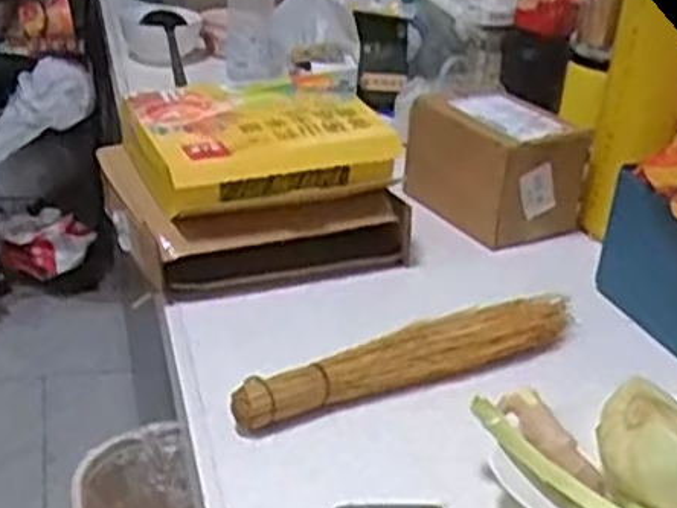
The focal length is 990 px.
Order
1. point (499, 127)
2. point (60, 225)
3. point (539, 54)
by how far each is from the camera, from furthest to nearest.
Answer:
point (60, 225) → point (539, 54) → point (499, 127)

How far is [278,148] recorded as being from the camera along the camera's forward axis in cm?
97.4

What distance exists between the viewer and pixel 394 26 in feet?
4.80

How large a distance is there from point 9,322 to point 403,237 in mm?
1492

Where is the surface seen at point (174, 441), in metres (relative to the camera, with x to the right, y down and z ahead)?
(-0.137, 0.157, 0.824)

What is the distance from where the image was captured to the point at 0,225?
2.25 m

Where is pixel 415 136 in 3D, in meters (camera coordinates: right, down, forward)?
(0.093, -0.142, 1.205)

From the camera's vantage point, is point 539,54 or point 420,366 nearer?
point 420,366

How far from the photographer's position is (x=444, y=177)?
3.851ft

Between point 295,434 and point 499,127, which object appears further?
point 499,127

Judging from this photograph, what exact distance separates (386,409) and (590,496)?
0.583 feet

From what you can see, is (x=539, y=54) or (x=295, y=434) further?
(x=539, y=54)

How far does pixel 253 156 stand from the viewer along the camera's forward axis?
0.96 m

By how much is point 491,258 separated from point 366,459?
0.40 meters

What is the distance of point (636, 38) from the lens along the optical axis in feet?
3.43

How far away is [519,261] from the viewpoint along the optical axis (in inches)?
43.22

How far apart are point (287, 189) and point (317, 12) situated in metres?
0.70

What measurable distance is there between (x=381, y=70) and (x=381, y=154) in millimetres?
488

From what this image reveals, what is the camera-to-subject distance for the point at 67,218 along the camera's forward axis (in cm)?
234.1

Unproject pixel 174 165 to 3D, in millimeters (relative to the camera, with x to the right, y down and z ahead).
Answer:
(-155, -84, 930)

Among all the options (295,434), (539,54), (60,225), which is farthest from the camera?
(60,225)

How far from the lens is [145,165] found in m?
0.95

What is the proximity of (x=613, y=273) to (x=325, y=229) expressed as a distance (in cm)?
28.4
